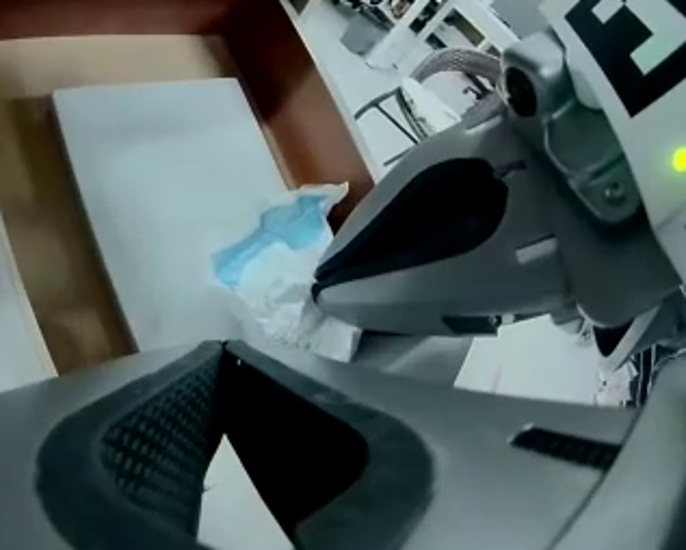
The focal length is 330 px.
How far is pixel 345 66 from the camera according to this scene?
1780 millimetres

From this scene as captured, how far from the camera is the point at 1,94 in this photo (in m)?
0.074

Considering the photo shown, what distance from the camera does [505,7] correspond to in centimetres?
143.6

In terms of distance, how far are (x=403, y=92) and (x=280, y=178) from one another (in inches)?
32.91

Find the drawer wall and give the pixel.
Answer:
(16, 241)

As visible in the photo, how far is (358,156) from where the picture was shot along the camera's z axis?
182mm

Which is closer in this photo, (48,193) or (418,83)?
(48,193)

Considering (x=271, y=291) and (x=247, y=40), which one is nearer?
(x=271, y=291)

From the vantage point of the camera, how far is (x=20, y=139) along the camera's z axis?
8.4 centimetres

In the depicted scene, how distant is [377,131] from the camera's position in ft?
5.752

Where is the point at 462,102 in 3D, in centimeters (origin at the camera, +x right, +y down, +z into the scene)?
(125.7, -158.4, 302.9)

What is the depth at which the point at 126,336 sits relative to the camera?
0.119 m

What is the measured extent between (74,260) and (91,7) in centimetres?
13.0

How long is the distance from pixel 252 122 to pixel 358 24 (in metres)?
2.187

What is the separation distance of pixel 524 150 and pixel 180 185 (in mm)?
145

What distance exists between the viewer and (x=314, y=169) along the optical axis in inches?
7.90

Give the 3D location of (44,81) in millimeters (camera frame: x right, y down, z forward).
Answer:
(-135, -87, 90)

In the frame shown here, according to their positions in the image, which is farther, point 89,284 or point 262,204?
point 262,204
